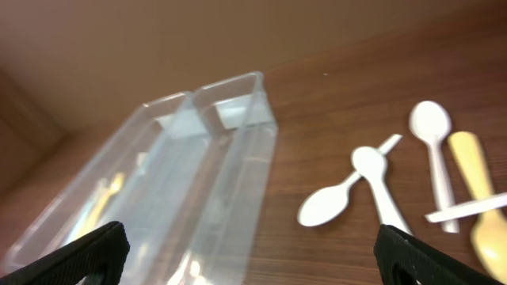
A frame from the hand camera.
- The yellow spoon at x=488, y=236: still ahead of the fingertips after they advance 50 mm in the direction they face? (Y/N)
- Y
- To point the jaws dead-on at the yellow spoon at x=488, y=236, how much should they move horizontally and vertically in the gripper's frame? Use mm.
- To center the yellow spoon at x=488, y=236 on the tool axis, the gripper moves 182 mm right and 77 mm down.
